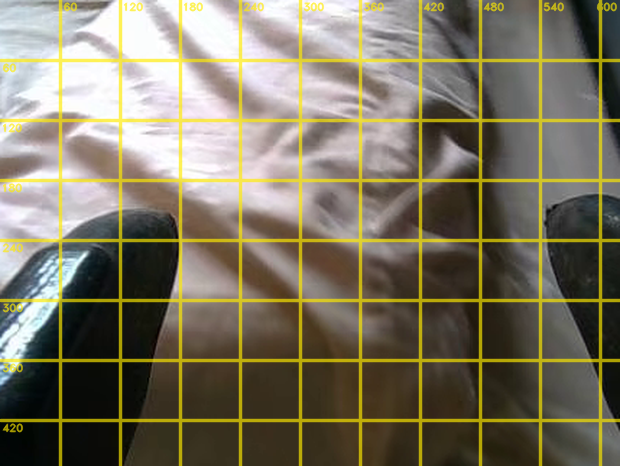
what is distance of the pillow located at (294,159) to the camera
34.8 cm

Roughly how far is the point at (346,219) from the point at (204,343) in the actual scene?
9.4 cm

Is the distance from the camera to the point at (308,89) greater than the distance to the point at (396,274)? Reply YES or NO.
YES

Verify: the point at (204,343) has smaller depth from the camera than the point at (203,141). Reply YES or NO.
YES

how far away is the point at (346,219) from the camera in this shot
30.3 cm

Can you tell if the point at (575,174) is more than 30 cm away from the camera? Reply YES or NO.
YES

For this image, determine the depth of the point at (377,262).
28.2 cm

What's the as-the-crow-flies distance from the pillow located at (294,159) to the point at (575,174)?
31.6 cm

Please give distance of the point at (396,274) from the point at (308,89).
18.3 cm

